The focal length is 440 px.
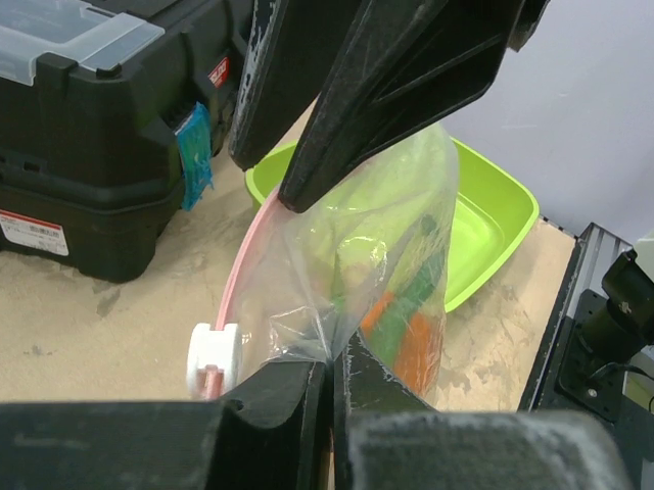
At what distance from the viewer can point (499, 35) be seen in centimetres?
12.8

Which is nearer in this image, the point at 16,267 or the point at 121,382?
the point at 121,382

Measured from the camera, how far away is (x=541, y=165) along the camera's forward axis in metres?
0.738

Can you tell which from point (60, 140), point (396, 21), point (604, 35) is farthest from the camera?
point (604, 35)

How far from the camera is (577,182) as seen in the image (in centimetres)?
71.3

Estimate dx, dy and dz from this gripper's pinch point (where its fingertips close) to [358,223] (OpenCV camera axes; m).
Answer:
(0.007, -0.033, 0.003)

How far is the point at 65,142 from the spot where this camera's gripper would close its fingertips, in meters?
0.277

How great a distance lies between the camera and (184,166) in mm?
402

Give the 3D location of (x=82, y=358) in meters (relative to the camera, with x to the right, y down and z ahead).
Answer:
(-0.203, 0.095, 0.379)

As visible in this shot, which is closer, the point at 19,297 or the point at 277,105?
the point at 277,105

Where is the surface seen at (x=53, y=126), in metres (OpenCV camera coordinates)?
(-0.189, -0.083, 0.319)

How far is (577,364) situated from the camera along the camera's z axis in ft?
1.580

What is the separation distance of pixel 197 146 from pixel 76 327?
192mm

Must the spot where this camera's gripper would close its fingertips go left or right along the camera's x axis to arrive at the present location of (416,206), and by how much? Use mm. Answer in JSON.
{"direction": "right", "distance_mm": 31}

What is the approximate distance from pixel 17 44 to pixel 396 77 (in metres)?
0.301

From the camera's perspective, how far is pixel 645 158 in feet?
2.098

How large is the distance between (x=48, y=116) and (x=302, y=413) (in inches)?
12.93

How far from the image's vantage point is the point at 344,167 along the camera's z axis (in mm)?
131

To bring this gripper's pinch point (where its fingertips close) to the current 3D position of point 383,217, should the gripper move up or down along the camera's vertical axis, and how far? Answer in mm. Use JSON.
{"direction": "up", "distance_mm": 35}

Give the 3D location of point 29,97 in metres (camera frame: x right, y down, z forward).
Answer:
(-0.199, -0.099, 0.309)

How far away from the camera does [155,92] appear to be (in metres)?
0.357

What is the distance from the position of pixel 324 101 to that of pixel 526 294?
0.537 metres

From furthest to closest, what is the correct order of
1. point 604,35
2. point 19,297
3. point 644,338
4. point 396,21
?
point 604,35
point 644,338
point 19,297
point 396,21

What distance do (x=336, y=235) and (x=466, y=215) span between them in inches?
21.80

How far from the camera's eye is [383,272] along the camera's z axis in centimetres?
14.6

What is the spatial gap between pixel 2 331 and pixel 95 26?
0.849 feet

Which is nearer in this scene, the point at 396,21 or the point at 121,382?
the point at 396,21
